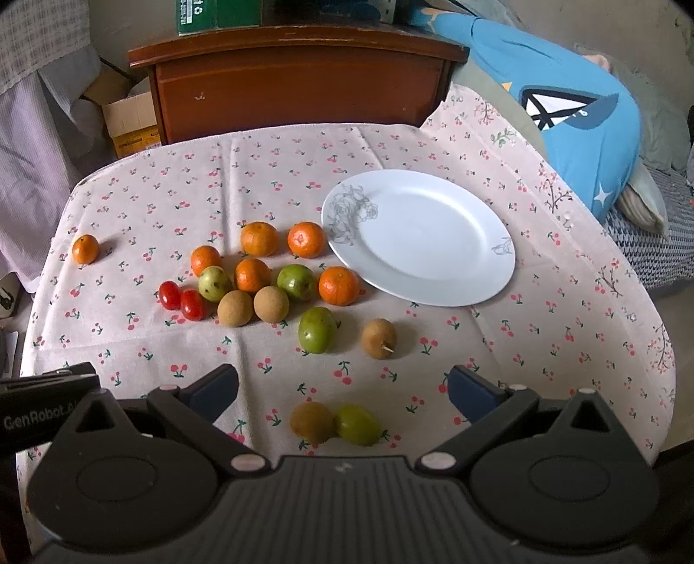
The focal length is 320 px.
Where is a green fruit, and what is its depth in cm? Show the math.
Pixel: (316, 326)
Opposite edges: (317, 306), (317, 353)
Apparent size = 353 - 306 = 47 px
Real size: about 3.4 cm
Depth = focal length * real size / apparent size = 320 * 3.4 / 47 = 23.1 cm
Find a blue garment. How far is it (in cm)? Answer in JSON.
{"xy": [584, 112], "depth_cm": 23.2}
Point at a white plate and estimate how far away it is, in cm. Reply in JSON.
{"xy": [423, 239], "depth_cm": 32.2}
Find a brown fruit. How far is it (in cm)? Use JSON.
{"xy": [312, 421], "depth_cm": 18.5}
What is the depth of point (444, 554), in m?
0.033
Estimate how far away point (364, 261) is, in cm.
28.3
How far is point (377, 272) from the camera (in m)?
0.277
